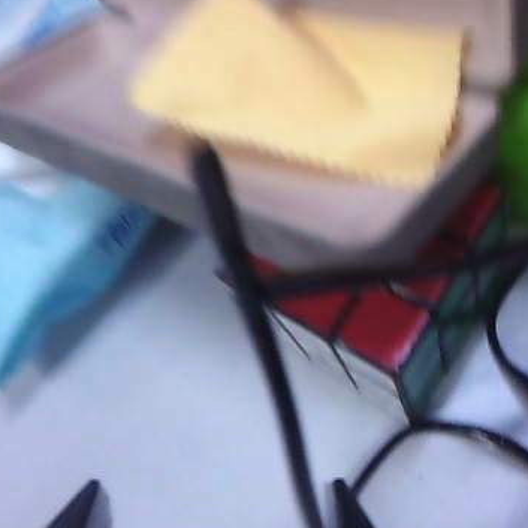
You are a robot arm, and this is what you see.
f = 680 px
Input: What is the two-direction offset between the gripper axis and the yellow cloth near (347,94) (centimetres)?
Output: Correction is 2.4 centimeters to the right and 1.9 centimeters up.
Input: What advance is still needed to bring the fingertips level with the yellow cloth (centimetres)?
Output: Roughly 10.4 centimeters.
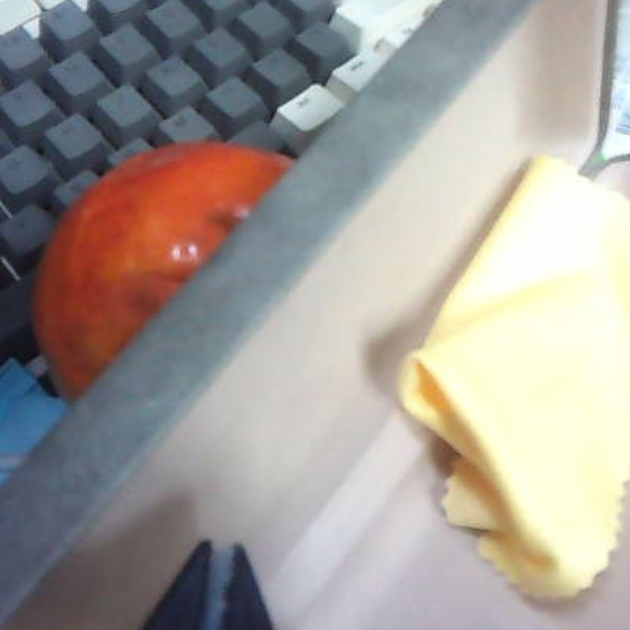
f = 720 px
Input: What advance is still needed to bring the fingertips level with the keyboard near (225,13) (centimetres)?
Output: Roughly 19.3 centimeters.
